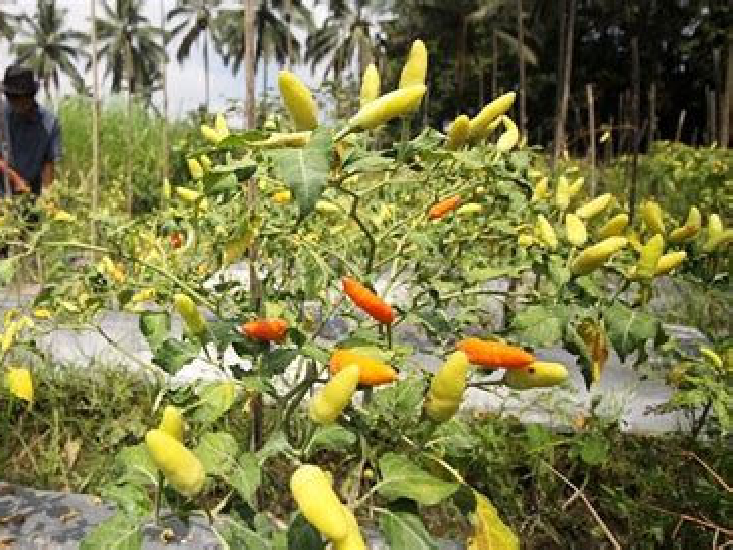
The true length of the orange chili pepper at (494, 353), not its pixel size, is 1.4 in.
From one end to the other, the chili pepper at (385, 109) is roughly 1.9 in.
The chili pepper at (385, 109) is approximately 0.5 in in width.
